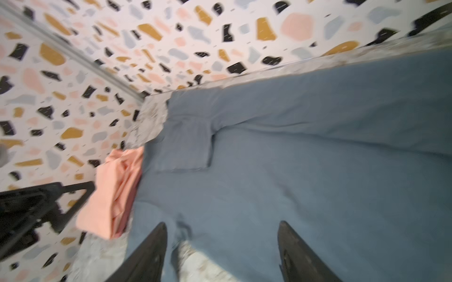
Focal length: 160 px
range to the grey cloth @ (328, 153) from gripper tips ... 9in
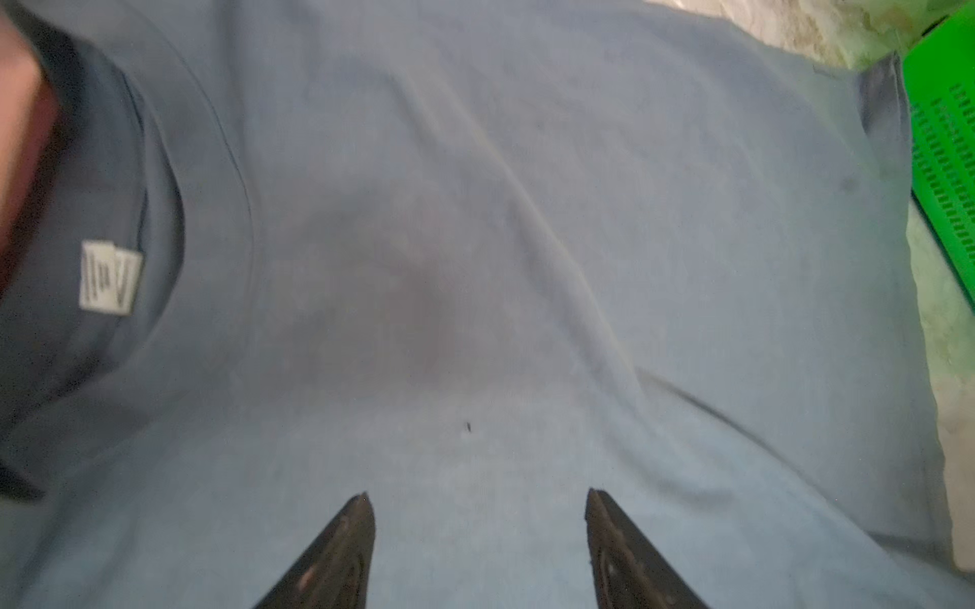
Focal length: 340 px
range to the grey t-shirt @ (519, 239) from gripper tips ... 6in
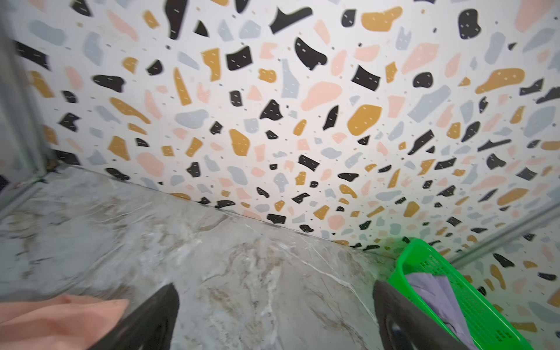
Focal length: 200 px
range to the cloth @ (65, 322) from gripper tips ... 13in
